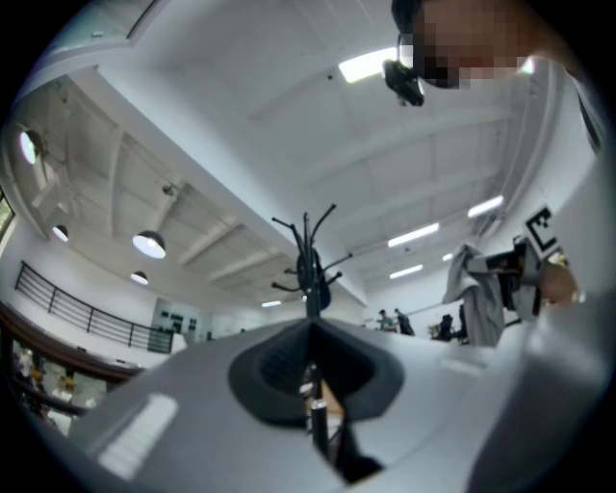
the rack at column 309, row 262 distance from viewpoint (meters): 0.56
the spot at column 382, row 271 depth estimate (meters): 5.45
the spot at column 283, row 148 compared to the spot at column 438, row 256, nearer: spot at column 283, row 148
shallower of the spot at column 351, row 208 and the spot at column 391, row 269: spot at column 351, row 208
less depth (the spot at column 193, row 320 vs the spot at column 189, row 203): spot at column 189, row 203
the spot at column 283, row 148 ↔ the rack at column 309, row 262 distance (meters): 2.33
